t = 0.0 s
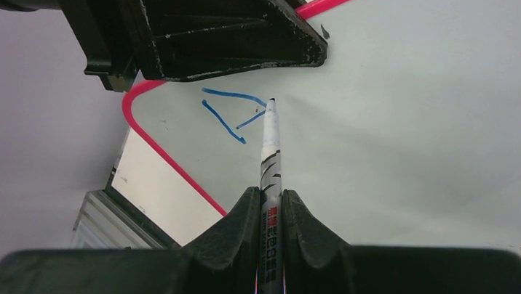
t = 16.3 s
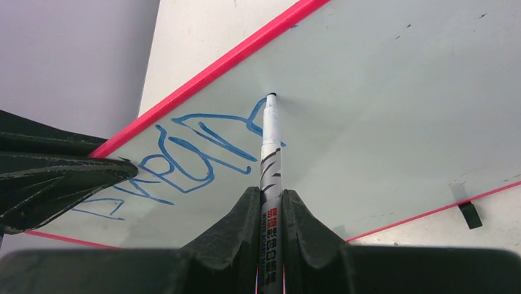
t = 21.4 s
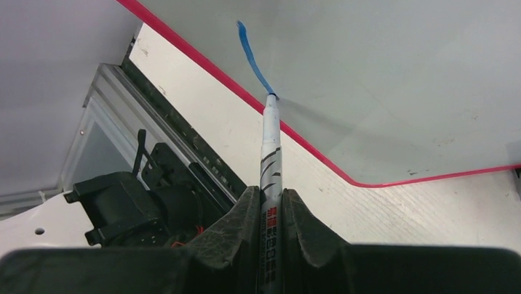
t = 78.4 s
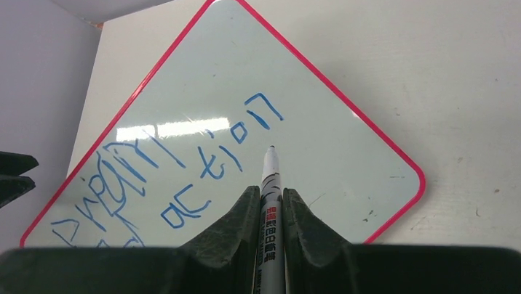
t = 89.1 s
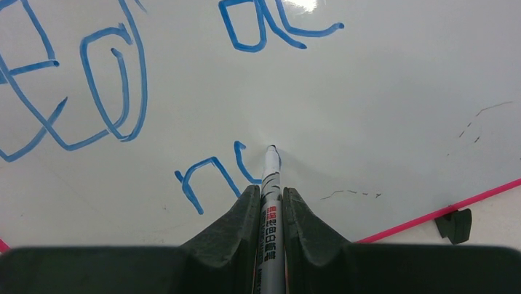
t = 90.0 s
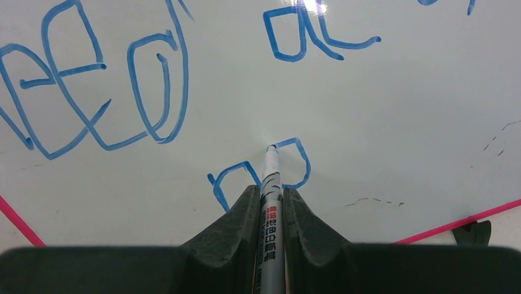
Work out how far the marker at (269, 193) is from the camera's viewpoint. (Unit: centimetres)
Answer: 13.6
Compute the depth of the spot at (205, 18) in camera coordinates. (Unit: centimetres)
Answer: 15.6
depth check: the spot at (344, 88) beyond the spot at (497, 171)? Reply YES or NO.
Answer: NO
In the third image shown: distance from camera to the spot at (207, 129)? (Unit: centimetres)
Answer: 41.9
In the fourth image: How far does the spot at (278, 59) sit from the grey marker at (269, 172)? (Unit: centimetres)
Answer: 19.4
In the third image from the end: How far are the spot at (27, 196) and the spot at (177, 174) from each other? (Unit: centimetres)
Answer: 54.3
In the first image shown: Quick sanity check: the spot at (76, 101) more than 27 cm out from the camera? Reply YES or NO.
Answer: YES
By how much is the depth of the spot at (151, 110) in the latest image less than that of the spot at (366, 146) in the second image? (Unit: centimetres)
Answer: 4.1
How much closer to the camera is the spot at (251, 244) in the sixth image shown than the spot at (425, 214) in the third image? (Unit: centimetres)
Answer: 18.5
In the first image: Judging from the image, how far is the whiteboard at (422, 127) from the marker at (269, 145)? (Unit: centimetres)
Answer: 10.5
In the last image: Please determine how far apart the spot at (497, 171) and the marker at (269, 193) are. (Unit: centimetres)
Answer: 17.4
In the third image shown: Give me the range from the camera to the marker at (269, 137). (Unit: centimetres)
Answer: 14.9
